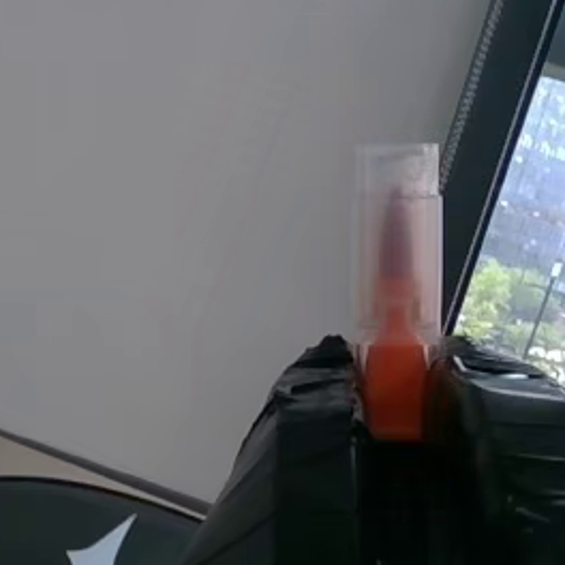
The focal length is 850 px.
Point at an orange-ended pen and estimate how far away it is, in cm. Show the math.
Location: (399, 174)
Endpoints: (399, 146), (399, 439)
Apparent size = 439 − 146 = 293 px
Real size ≈ 3.1 cm
Depth = focal length × real size ÷ apparent size = 850 × 3.1 ÷ 293 = 9.0 cm
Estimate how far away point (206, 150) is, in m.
0.637
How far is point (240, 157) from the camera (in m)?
0.634
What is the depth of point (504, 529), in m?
0.063
